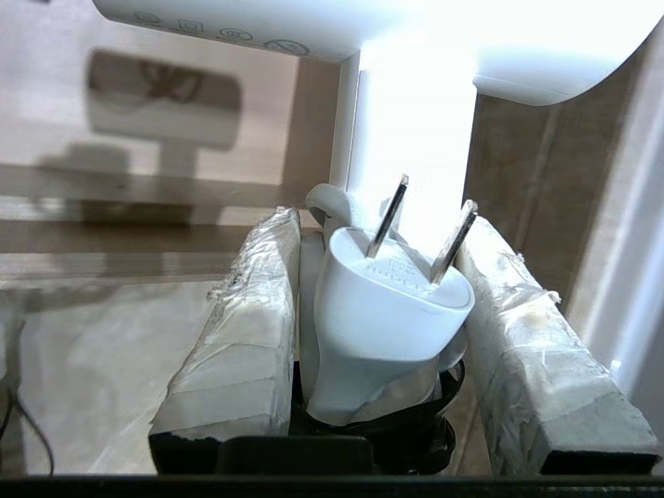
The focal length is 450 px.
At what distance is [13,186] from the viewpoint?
37.5 centimetres

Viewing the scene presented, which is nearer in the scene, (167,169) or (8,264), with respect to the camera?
(8,264)

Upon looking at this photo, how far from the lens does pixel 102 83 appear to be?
398 mm

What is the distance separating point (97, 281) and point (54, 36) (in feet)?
0.769

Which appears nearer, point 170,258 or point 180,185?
point 170,258

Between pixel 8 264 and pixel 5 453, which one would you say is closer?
pixel 8 264

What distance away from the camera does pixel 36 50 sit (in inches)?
14.51

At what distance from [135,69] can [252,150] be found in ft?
0.439

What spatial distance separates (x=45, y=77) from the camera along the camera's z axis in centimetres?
37.7

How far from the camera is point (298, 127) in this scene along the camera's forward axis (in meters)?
0.499

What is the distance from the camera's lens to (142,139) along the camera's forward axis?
0.429m

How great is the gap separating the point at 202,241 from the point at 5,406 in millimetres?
387

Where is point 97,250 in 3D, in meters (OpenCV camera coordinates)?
(-0.165, 0.001, 0.311)

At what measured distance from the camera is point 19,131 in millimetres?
380

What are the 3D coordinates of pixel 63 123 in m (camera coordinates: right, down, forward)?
(-0.238, -0.112, 0.394)

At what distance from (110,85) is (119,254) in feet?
0.601

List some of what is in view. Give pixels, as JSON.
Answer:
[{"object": "white hair dryer", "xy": [413, 131]}]

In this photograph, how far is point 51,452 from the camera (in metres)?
0.576
